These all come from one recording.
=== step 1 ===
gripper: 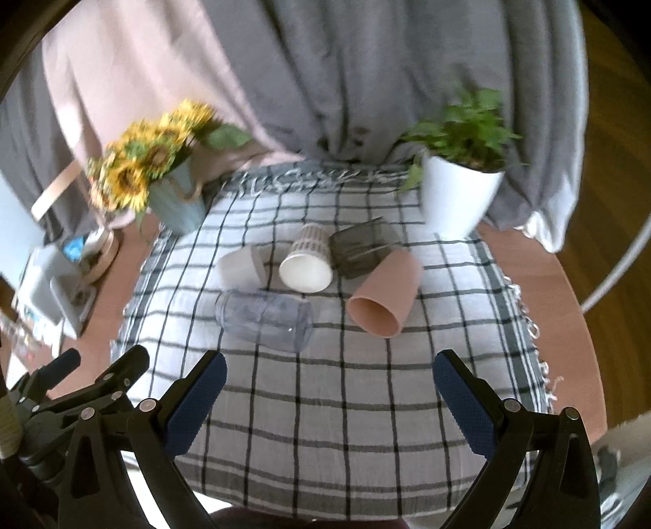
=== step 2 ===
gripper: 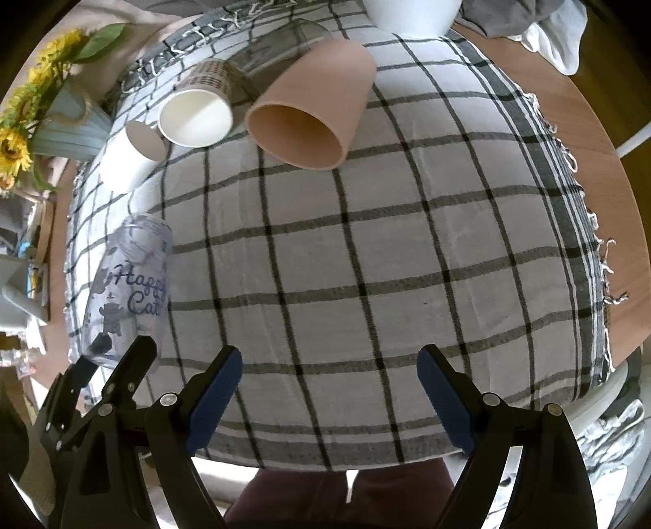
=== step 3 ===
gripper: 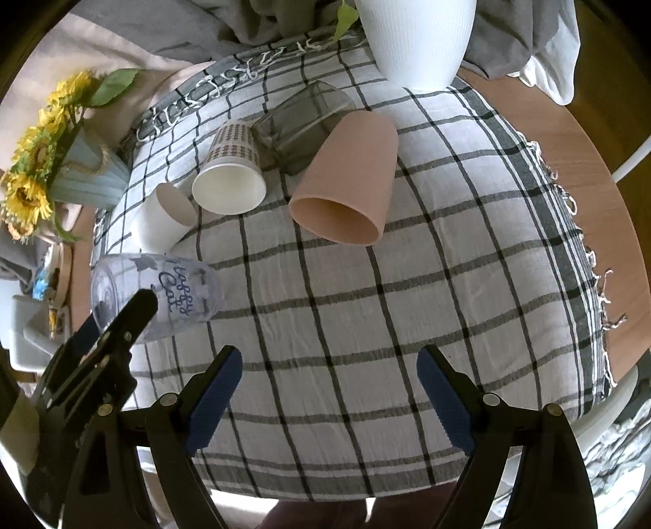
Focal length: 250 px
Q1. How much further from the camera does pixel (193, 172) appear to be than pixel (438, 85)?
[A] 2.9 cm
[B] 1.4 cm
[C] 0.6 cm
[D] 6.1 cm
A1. D

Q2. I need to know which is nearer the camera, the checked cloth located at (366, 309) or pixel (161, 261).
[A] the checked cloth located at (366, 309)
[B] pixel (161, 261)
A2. B

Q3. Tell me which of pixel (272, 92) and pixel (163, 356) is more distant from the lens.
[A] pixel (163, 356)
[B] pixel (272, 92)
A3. B

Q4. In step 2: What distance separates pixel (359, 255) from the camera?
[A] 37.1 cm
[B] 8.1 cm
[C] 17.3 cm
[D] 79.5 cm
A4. C

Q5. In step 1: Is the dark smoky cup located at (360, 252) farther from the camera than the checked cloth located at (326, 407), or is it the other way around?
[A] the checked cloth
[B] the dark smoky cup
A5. B

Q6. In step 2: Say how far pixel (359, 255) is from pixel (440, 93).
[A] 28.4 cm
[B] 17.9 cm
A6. B

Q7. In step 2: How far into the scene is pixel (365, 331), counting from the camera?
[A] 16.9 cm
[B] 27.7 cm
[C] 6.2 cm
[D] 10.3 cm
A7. A

